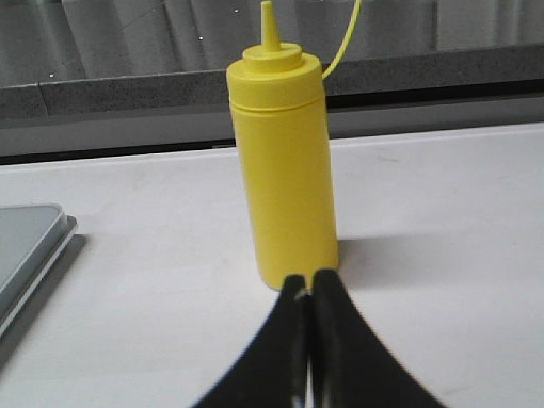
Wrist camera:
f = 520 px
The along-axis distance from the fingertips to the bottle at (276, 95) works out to 22 cm.
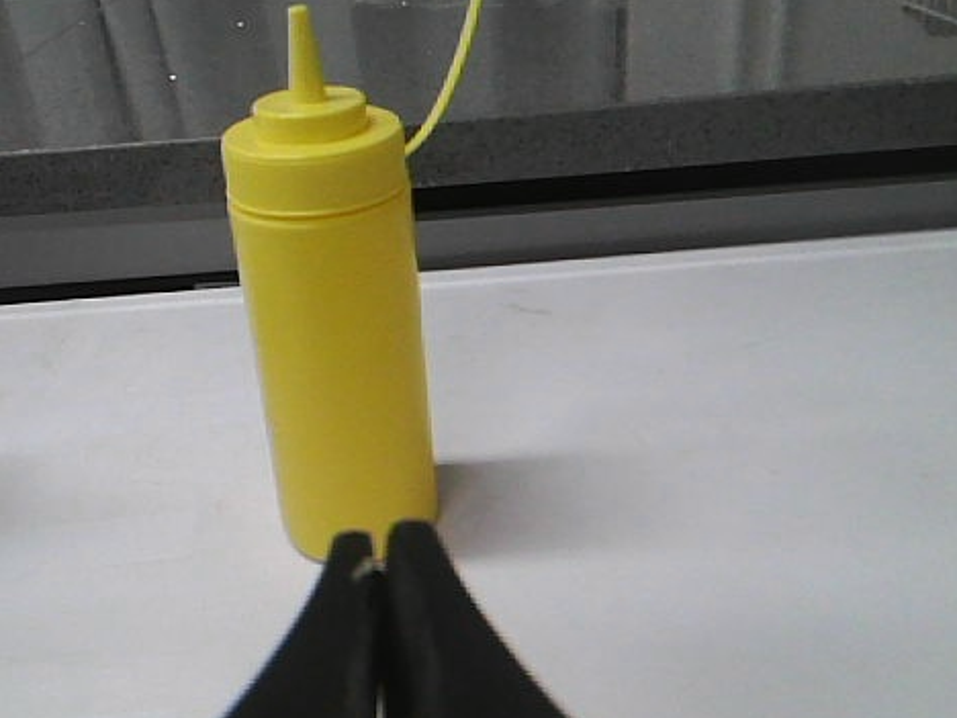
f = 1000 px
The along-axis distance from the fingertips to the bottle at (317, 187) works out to 22 cm.
